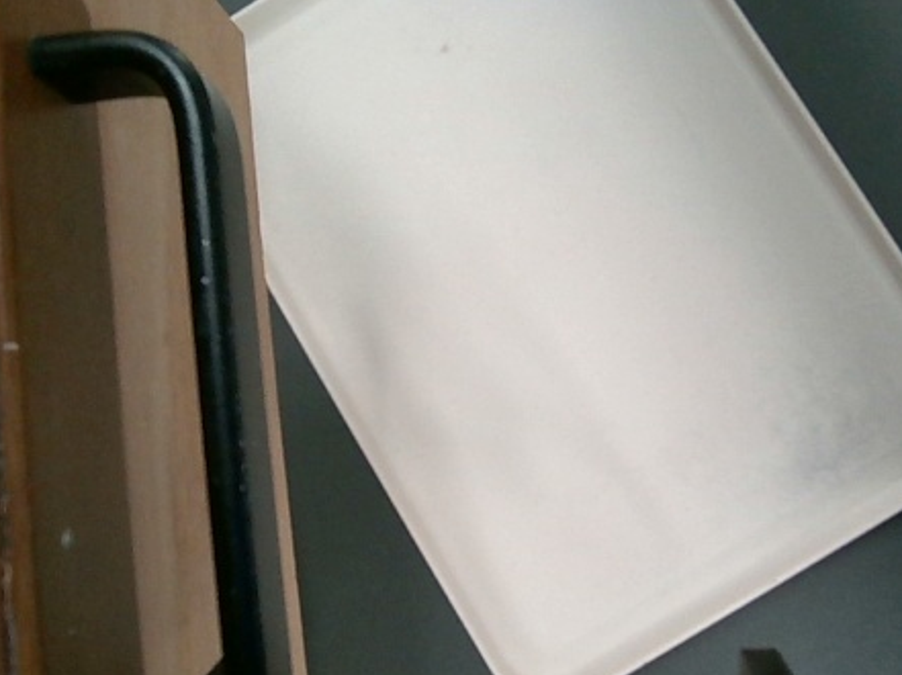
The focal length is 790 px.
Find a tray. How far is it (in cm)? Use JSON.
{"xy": [635, 361], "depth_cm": 38.8}
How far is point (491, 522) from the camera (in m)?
0.390
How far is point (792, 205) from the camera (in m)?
0.387
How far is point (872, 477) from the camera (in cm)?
37.8
